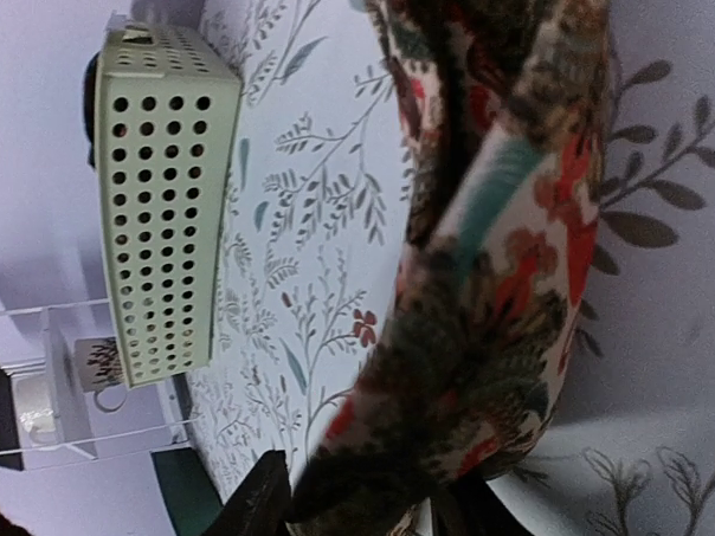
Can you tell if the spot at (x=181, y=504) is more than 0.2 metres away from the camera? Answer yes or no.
yes

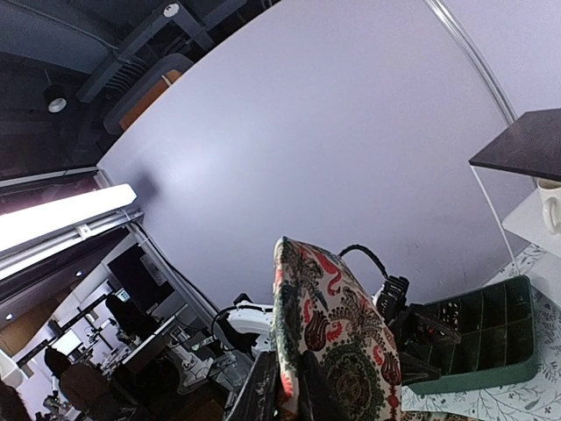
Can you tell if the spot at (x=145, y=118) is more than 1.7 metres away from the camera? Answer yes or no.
no

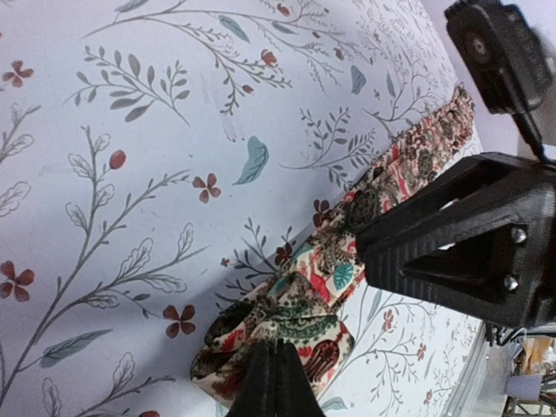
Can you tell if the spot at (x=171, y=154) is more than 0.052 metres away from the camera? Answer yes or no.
yes

